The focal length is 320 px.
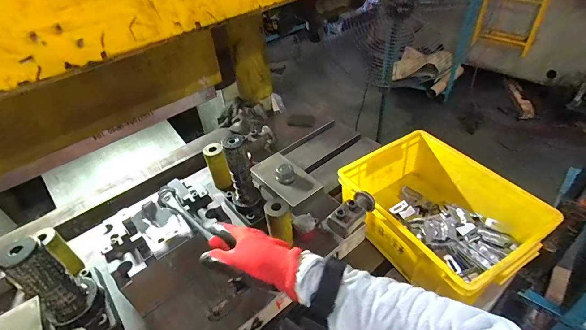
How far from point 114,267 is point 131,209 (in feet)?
0.308

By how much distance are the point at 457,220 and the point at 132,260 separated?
605mm

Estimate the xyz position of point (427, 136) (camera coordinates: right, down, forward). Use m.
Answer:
(0.331, -0.070, 0.798)

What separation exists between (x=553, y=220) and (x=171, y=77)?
0.681 metres

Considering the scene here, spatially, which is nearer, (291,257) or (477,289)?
(291,257)

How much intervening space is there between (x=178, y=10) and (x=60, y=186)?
3.935 feet

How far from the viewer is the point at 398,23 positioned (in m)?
1.596

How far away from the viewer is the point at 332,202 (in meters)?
0.652

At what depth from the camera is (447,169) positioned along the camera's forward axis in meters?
0.776

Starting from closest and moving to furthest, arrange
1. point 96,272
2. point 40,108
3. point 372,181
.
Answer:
point 40,108 → point 96,272 → point 372,181

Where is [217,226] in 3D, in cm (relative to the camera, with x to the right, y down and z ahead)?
(-10.8, 8.8, 46.3)

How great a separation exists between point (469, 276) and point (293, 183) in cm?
35.8

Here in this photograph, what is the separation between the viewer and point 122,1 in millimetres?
108

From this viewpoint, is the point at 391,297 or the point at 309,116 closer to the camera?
the point at 391,297

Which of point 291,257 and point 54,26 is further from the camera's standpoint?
point 291,257

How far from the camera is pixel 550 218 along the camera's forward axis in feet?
1.969

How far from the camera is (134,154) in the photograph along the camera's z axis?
3.877 feet

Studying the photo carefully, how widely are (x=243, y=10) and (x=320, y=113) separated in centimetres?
104.7

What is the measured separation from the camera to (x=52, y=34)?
10.0 centimetres

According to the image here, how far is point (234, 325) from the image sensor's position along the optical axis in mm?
490

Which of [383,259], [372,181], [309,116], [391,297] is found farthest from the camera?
[309,116]

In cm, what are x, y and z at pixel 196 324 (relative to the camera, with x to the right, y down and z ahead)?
(-14.2, 23.4, 47.5)

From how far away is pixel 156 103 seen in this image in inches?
12.36
